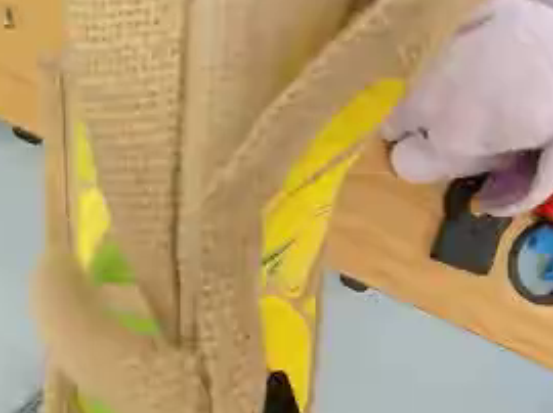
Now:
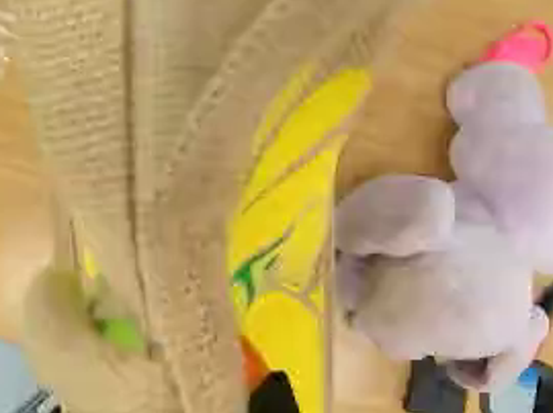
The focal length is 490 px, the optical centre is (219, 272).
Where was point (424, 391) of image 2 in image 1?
[454, 238]
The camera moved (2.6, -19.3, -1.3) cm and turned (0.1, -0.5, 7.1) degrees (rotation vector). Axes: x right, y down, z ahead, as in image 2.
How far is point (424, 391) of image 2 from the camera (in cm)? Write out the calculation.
Same point in image 1: (454, 238)
Lens distortion: small
Corrected for the turn = (454, 238) rotated by (-0.1, 0.5, -7.1) degrees = (453, 210)
Disparity in y = 210 − 391 = -181 px
Pixels from centre = 210 − 272 = -62 px
Depth = (focal length × move down − pixels from centre × move ahead) ÷ disparity = (490 × (-19.3) − (-62) × (-1.3)) ÷ (-181) = (-9457 − 80.6) ÷ (-181) = -9537.6 ÷ (-181) = 52.7 cm
